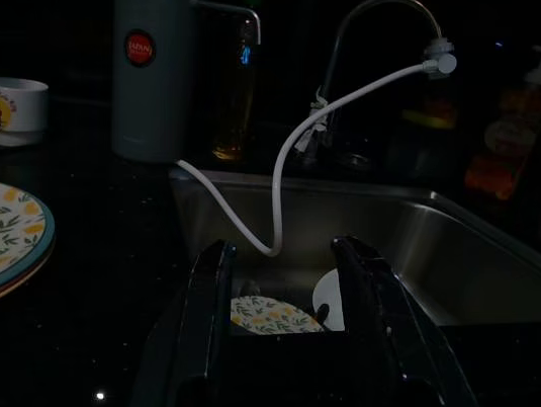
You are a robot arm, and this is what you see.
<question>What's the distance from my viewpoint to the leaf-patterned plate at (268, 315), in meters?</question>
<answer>0.638 m.</answer>
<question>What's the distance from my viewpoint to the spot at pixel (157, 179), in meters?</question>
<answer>0.545 m.</answer>
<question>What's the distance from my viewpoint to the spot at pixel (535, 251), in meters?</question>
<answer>0.625 m.</answer>
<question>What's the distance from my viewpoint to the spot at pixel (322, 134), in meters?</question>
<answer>0.699 m.</answer>
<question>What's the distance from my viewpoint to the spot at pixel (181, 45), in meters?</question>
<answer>0.532 m.</answer>
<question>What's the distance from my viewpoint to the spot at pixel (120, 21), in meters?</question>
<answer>0.514 m.</answer>
